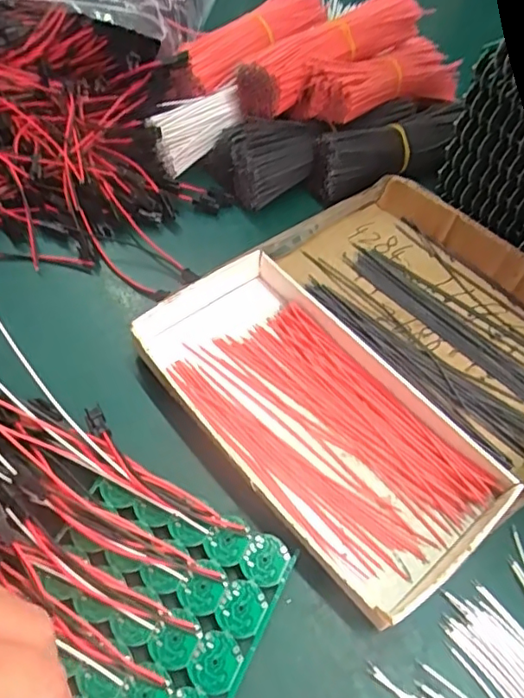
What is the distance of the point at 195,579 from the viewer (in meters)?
0.24

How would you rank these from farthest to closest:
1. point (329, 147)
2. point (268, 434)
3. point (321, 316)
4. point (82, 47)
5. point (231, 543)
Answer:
point (82, 47), point (329, 147), point (321, 316), point (268, 434), point (231, 543)

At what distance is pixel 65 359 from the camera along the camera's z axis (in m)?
0.30

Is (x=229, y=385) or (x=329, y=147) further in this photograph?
(x=329, y=147)

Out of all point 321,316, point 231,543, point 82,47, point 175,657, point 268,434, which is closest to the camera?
point 175,657

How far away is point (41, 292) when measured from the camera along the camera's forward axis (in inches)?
13.00

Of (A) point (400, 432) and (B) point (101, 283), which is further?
(B) point (101, 283)

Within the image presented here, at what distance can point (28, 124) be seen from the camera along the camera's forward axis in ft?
1.22

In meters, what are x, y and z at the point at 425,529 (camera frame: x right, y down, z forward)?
(0.077, 0.085, 0.260)

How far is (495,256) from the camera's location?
337 millimetres

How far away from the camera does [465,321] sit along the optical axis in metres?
0.32

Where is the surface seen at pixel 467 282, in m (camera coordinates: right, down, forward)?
(0.126, -0.041, 0.340)

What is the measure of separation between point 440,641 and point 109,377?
199 millimetres

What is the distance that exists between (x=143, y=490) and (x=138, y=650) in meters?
0.07

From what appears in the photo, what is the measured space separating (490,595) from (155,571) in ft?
0.49

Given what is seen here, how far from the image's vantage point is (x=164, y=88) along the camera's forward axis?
367 millimetres

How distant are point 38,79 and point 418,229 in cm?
28.2

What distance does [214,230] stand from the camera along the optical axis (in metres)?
0.37

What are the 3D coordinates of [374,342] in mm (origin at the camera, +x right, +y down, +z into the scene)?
(63, -4, 312)

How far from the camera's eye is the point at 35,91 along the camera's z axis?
0.38m

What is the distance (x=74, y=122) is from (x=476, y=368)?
29.2 centimetres

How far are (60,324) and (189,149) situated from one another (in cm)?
14.8
